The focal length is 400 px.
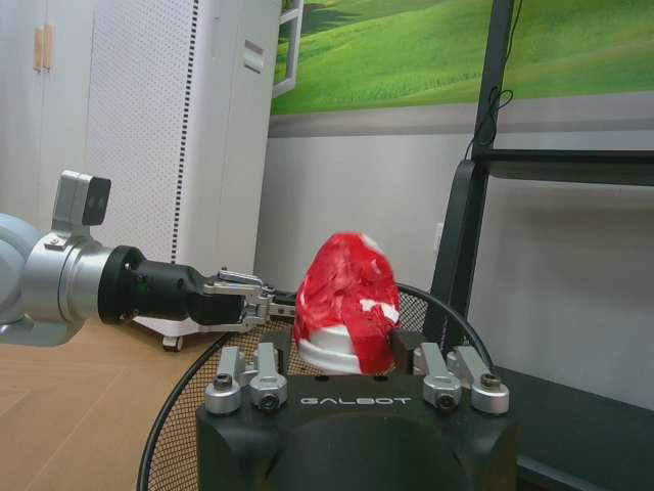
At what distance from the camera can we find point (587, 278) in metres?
0.948

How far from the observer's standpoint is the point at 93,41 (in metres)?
1.288

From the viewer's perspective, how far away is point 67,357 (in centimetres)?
99.4

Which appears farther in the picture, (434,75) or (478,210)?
(434,75)

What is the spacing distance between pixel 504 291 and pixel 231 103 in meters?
0.890

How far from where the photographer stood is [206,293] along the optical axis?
1.095 feet

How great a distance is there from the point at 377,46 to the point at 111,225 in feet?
3.292

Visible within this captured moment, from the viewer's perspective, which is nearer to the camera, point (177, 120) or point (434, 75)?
point (177, 120)

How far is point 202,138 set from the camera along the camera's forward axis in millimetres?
1027

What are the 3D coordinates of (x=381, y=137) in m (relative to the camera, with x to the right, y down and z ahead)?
(0.188, -0.352, 1.265)

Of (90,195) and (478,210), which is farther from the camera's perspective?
(478,210)

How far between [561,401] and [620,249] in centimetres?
37.3

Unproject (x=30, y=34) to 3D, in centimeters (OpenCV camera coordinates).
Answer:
(-120.5, -88.5, 163.7)

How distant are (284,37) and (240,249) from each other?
33.61 inches

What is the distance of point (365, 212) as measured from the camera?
4.283 feet

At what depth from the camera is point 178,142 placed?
101.9cm

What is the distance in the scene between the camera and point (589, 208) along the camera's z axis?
37.17 inches
